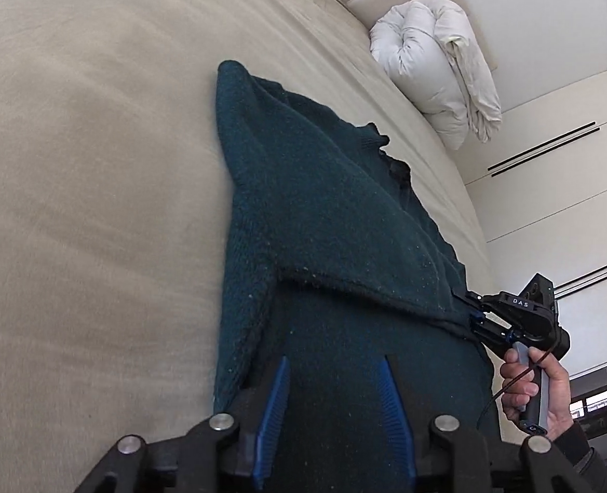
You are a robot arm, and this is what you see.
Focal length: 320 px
Please tell me whether pixel (135, 405) or pixel (503, 288) is farther from the camera.
pixel (503, 288)

Please tell me whether pixel (524, 416) or pixel (198, 387) is farther from the camera.
pixel (524, 416)

Please tell me whether pixel (417, 93) or pixel (424, 430) is farther from the camera.
pixel (417, 93)

how far away is pixel (417, 93) from pixel (135, 405)
I need it in cm. Round it. Spell it out.
one hundred thirty-one centimetres

